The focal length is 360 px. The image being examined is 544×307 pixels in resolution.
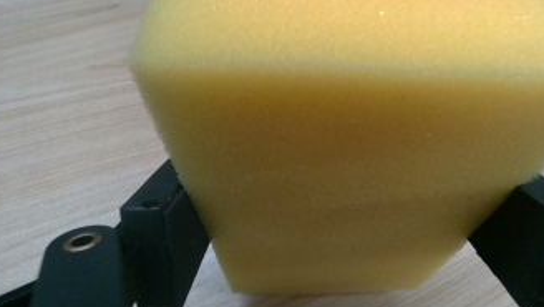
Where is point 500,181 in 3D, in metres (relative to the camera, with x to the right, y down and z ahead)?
(0.041, 0.005, 0.061)

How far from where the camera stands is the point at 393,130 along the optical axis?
49 millimetres

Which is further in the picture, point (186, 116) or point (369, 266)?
point (369, 266)

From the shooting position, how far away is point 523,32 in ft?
0.136

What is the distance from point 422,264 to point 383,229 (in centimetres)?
2.9

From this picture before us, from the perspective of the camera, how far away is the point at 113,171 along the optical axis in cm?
17.9

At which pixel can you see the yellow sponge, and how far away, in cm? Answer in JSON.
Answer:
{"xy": [374, 120], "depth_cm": 4.7}

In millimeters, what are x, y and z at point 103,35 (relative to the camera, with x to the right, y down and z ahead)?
(-107, -75, 236)

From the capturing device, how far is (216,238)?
3.37 inches

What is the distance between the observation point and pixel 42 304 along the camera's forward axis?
0.172 ft

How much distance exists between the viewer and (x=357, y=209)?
0.070 meters

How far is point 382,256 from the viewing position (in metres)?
0.091

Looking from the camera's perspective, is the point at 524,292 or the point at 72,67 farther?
the point at 72,67

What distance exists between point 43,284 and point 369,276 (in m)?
0.082

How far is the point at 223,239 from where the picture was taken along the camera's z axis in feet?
0.280

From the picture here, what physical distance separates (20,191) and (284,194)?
16.0 centimetres

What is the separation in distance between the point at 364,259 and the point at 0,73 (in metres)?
0.230

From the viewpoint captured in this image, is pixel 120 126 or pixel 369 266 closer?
pixel 369 266
